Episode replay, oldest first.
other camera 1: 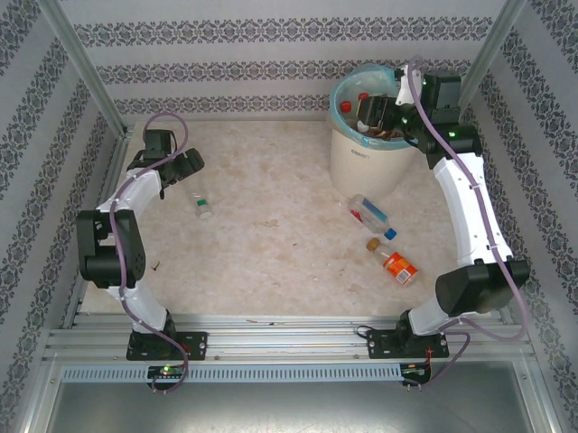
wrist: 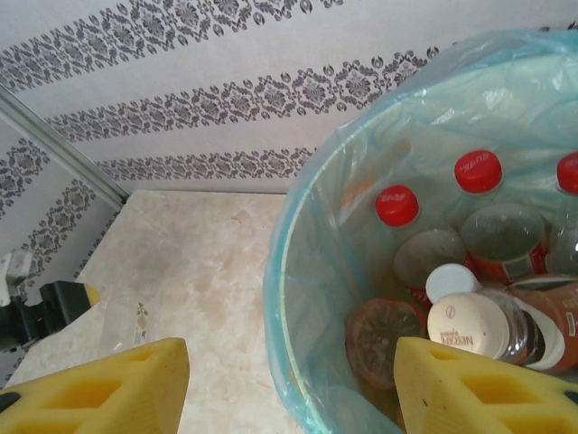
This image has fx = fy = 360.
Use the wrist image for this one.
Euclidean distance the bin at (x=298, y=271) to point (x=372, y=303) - 9cm
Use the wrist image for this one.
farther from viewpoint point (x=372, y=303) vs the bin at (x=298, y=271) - Point (x=372, y=303)
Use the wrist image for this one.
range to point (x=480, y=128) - 25cm
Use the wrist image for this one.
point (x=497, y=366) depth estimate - 7cm
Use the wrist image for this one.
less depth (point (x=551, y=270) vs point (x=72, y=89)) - Point (x=551, y=270)
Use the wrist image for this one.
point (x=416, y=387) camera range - 8cm
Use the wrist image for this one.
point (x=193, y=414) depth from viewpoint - 49cm
